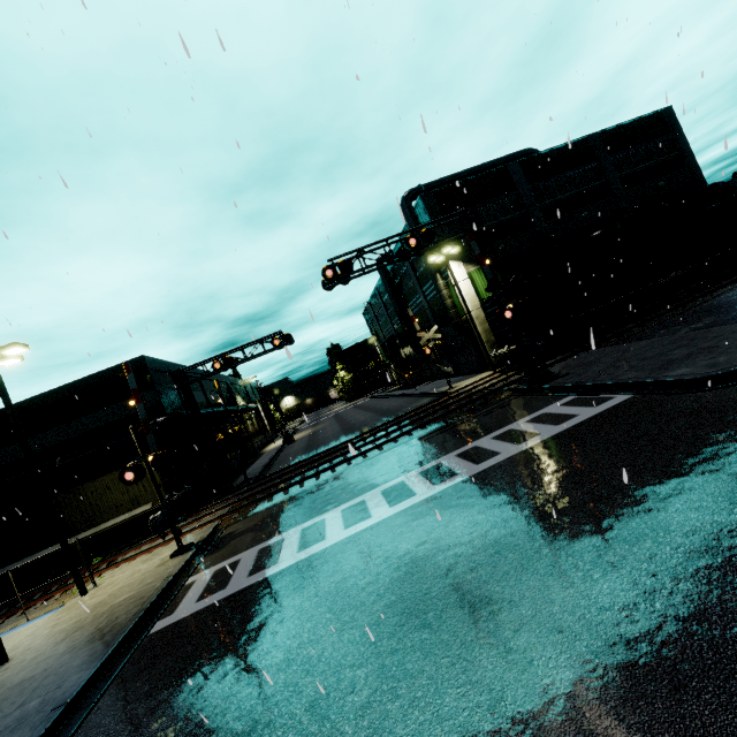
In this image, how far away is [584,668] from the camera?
148 inches

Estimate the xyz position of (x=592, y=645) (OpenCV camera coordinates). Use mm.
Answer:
(2408, 2977, 3961)

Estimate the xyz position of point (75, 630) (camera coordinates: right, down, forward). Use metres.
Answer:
(-8.36, 7.47, 10.51)

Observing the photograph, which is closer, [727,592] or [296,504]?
[727,592]

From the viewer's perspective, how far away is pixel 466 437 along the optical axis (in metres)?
14.3

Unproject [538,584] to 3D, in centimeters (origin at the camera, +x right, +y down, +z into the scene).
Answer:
(238, 302, 516)

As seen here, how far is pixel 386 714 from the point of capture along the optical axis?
4.18m

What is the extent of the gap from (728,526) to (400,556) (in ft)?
16.9

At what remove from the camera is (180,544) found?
13.3m

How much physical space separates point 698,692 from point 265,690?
522 centimetres

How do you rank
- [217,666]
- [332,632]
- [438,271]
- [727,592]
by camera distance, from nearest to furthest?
1. [727,592]
2. [332,632]
3. [217,666]
4. [438,271]

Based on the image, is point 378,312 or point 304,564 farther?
point 378,312

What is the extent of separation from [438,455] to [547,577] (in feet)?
27.0

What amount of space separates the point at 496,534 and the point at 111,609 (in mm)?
11624

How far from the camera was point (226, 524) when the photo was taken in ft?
53.5

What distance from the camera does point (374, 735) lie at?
13.1 ft

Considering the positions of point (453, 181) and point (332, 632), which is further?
point (453, 181)

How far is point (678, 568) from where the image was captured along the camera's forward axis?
14.6 ft

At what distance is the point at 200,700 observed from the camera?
5734 mm

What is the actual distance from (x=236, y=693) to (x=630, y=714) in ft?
17.1

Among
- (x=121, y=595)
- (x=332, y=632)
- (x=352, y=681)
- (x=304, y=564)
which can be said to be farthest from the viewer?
(x=121, y=595)

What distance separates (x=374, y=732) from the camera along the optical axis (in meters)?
4.02

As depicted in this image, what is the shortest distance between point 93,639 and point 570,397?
16.0 metres
